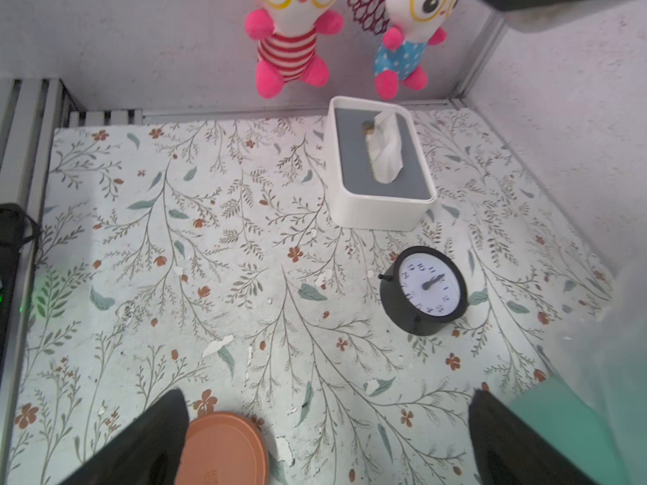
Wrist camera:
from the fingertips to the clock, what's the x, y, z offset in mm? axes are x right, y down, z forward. (104, -10, 228)
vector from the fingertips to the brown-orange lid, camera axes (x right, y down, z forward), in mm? (-80, 104, 124)
